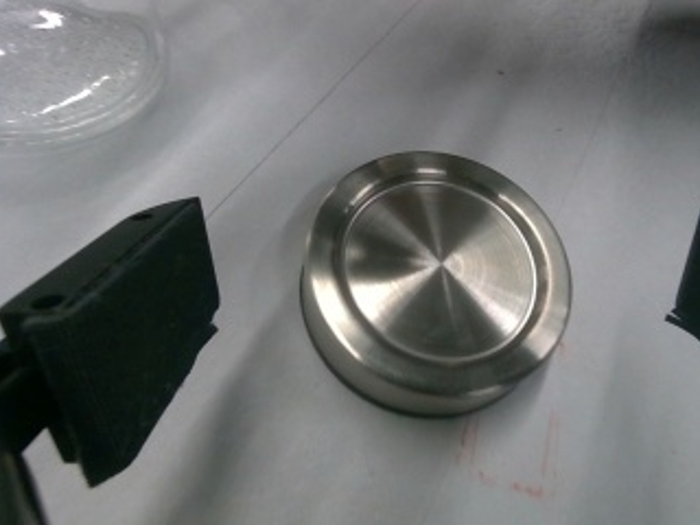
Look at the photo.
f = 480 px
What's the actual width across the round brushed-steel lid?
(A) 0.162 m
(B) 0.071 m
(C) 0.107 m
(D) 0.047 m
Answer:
B
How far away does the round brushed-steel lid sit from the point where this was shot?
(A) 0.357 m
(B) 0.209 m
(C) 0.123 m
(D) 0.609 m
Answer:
C
